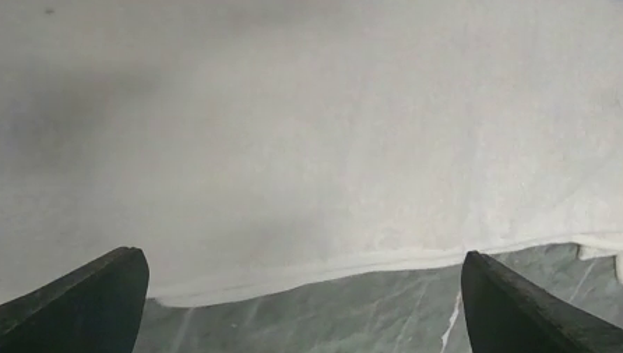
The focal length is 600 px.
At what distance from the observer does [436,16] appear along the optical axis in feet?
0.882

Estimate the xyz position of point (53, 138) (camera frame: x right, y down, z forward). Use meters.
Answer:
(-0.085, -0.012, 0.201)

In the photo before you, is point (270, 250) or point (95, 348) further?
point (270, 250)

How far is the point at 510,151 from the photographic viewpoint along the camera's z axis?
0.330 m

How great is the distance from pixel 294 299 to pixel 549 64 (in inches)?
7.27

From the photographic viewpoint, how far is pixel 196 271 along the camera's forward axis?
0.249 m

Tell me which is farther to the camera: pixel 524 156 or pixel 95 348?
pixel 524 156

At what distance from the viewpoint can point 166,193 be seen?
0.753 feet

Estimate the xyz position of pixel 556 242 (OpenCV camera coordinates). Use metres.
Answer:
(0.160, 0.043, 0.388)

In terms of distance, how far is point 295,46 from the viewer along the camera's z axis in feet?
0.775

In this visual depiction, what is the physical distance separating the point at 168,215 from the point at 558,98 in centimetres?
22.8

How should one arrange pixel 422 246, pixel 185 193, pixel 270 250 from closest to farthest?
pixel 185 193
pixel 270 250
pixel 422 246

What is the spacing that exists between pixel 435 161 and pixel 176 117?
137 millimetres

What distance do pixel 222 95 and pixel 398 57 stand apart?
0.276 feet

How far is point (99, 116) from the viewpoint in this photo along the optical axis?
206 millimetres

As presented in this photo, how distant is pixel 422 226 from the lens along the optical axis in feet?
1.027

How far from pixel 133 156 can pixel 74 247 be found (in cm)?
3.9

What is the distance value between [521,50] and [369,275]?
0.139 m

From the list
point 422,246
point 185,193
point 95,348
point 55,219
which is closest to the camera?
point 95,348

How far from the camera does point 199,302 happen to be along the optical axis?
0.254m

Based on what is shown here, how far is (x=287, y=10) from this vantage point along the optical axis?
9.01 inches

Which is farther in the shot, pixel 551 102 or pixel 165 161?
pixel 551 102

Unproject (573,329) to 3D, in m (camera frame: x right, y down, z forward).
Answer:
(0.040, 0.023, 0.090)
